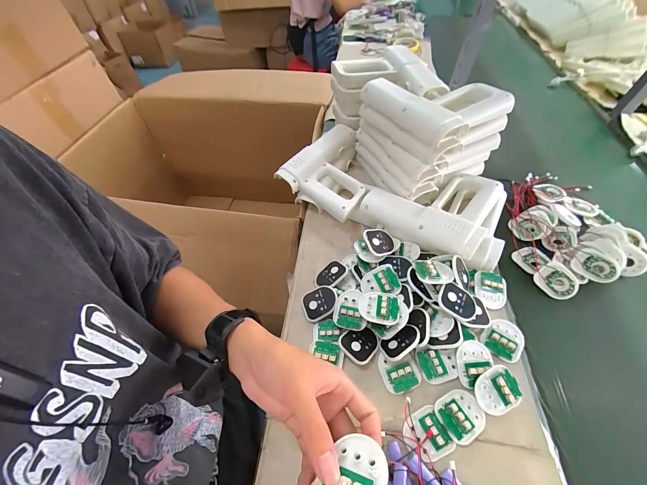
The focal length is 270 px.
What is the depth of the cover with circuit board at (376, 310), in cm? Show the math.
Edges: (358, 307), (400, 307)
Actual span ~ 6.1 cm
Span in the image = 400 - 358 = 42 px
Distance = focal length * actual span / span in the image = 270 * 6.1 / 42 = 39.2 cm
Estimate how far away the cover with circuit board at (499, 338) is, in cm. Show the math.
Edges: (483, 330), (522, 352)
Actual span ~ 6.4 cm
Span in the image = sqrt((522 - 483)**2 + (352 - 330)**2) = 45 px
Distance = focal length * actual span / span in the image = 270 * 6.4 / 45 = 38.4 cm
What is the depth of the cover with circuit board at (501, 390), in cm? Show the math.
Edges: (484, 372), (509, 411)
Actual span ~ 5.8 cm
Span in the image = sqrt((509 - 484)**2 + (411 - 372)**2) = 46 px
Distance = focal length * actual span / span in the image = 270 * 5.8 / 46 = 34.0 cm
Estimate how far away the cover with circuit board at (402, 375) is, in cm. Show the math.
Edges: (380, 373), (420, 374)
Actual span ~ 5.5 cm
Span in the image = sqrt((420 - 380)**2 + (374 - 373)**2) = 40 px
Distance = focal length * actual span / span in the image = 270 * 5.5 / 40 = 37.1 cm
